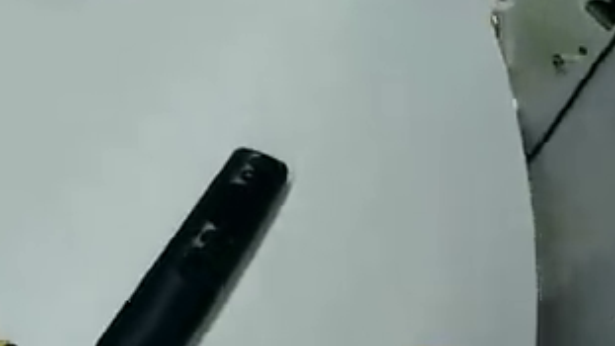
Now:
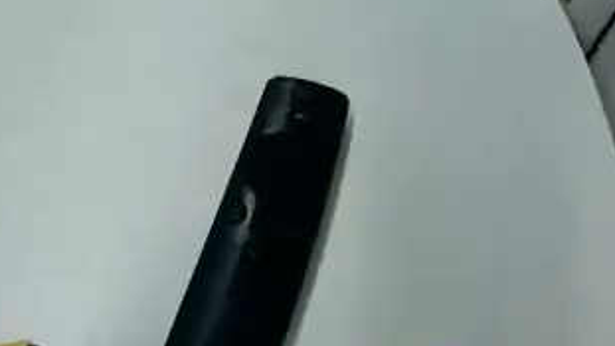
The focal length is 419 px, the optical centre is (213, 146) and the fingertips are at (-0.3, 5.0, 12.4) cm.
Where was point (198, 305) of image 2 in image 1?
[157, 281]
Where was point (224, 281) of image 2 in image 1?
[179, 267]
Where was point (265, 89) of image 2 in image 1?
[231, 156]
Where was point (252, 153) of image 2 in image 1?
[213, 194]
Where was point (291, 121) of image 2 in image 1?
[244, 178]
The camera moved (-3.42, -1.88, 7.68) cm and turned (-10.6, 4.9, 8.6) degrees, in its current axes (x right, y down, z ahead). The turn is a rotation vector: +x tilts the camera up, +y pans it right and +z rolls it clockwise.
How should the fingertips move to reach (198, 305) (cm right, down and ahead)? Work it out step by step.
Same point in image 1: (157, 281)
Lens distortion: small
Without the rotation = (157, 281) rotated by (10.6, -4.9, -8.6) degrees = (138, 210)
Disparity in y = 210 − 305 = -95 px
Pixels from centre = 210 − 146 = 64 px
Depth = (focal length × move down − pixels from centre × move ahead) ÷ disparity = (419 × (-1.88) − 64 × 7.68) ÷ (-95) = (-787.72 − 491.52) ÷ (-95) = -1279.24 ÷ (-95) = 13.5 cm
Right of the camera ≈ -0.5 cm
Down from the camera ≈ 5.4 cm
Offset = (right, down, depth) − fingertips = (-0.5, 5.4, 13.5) − (-0.3, 5.0, 12.4) = (-0.2, 0.4, 1.1) cm
Between the fingers? maybe
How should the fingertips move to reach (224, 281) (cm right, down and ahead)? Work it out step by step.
Same point in image 1: (179, 267)
Lens distortion: small
Without the rotation = (179, 267) rotated by (10.6, -4.9, -8.6) degrees = (157, 194)
Disparity in y = 194 − 281 = -87 px
Pixels from centre = 194 − 146 = 48 px
Depth = (focal length × move down − pixels from centre × move ahead) ÷ disparity = (419 × (-1.88) − 48 × 7.68) ÷ (-87) = (-787.72 − 368.64) ÷ (-87) = -1156.36 ÷ (-87) = 13.3 cm
Right of the camera = (x − centre x) × depth ÷ focal length = (224 − 213) × 13.3 ÷ 419 = 0.3 cm
Down from the camera = (y − centre y) × depth ÷ focal length = (281 − 146) × 13.3 ÷ 419 = 4.3 cm
Offset = (right, down, depth) − fingertips = (0.3, 4.3, 13.3) − (-0.3, 5.0, 12.4) = (0.6, -0.7, 0.9) cm
Between the fingers? maybe
